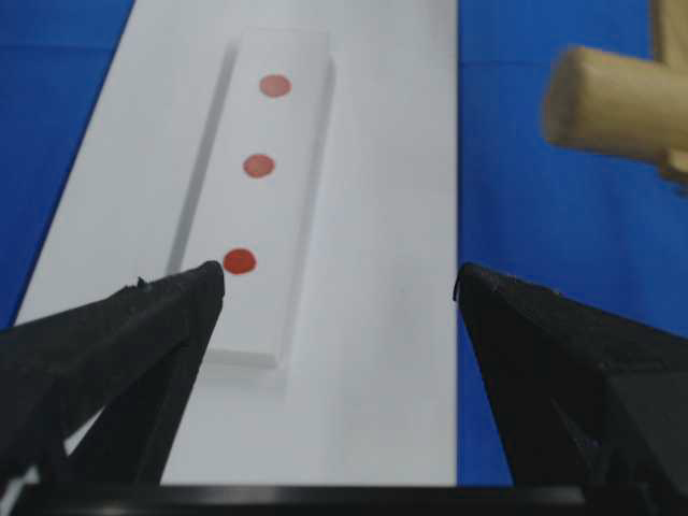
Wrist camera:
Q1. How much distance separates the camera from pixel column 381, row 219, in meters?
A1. 0.386 m

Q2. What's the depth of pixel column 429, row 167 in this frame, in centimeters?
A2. 40.5 cm

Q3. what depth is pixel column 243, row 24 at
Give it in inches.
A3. 18.6 in

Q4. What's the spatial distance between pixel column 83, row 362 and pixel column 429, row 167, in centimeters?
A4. 32.8 cm

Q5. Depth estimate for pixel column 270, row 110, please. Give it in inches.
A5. 15.9 in

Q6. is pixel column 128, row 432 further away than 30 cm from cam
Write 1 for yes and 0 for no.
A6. 0

